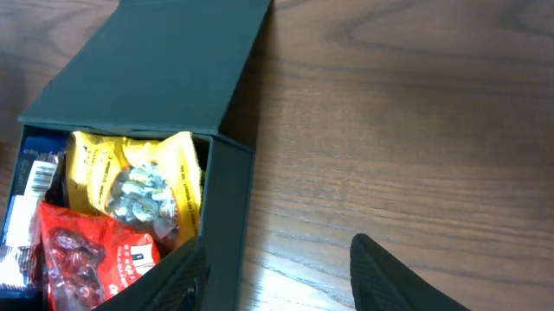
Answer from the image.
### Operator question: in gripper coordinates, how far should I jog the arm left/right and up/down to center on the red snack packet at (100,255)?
Left 13.7cm; down 9.3cm.

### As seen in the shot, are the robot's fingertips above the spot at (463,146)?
No.

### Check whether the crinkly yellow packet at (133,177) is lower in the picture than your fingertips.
No.

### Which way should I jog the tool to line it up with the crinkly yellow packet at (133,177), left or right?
Left.

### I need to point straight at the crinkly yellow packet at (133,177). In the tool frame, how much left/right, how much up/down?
Left 12.1cm; down 4.6cm.

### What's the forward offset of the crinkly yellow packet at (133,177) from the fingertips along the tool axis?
Roughly 13.7cm.

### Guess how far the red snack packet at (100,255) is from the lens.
Roughly 21.9cm.

